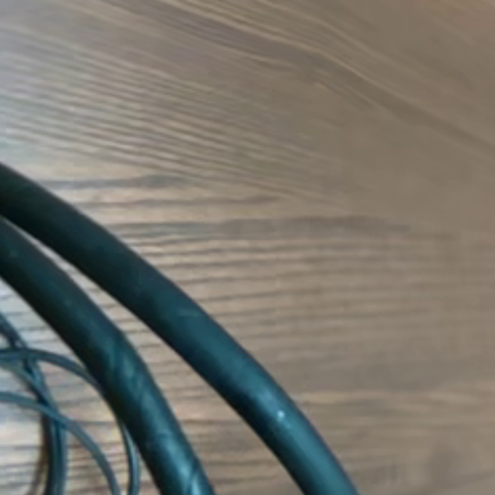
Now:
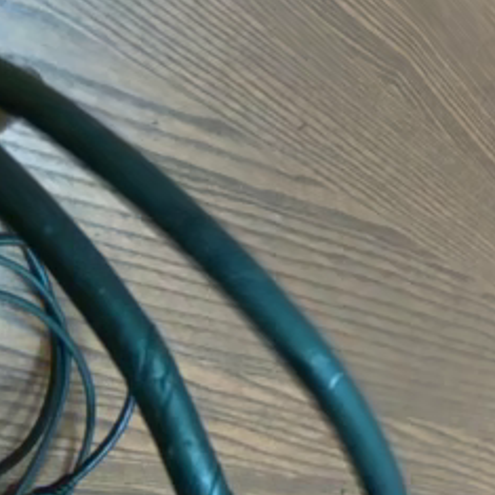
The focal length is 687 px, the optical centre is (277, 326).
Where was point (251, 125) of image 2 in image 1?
[190, 168]
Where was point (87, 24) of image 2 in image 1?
[6, 132]
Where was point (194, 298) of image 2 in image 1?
hidden
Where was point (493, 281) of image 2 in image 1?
[479, 230]
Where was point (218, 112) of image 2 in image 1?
[154, 168]
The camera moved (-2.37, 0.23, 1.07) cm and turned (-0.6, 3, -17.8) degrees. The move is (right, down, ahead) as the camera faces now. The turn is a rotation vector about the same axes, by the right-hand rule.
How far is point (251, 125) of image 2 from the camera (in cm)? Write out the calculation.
Same point in image 1: (190, 168)
Lens distortion: small
With the camera's turn undone = (190, 168) rotated by (0.6, -3, 17.8) degrees = (208, 135)
Disparity in x = 208 - 251 = -43 px
Pixels from centre = 208 - 277 = -69 px
Depth = (focal length * move right - pixels from centre * move ahead) / disparity = (687 * (-2.37) - (-69) * 1.07) / (-43) = (-1628.19 - (-73.83)) / (-43) = -1554.36 / (-43) = 36.1 cm
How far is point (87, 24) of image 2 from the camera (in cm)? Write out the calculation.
Same point in image 1: (6, 132)
Lens distortion: small
With the camera's turn undone = (6, 132) rotated by (0.6, -3, 17.8) degrees = (39, 39)
Disparity in x = 39 - 87 = -48 px
Pixels from centre = 39 - 277 = -238 px
Depth = (focal length * move right - pixels from centre * move ahead) / disparity = (687 * (-2.37) - (-238) * 1.07) / (-48) = (-1628.19 - (-254.66)) / (-48) = -1373.53 / (-48) = 28.6 cm
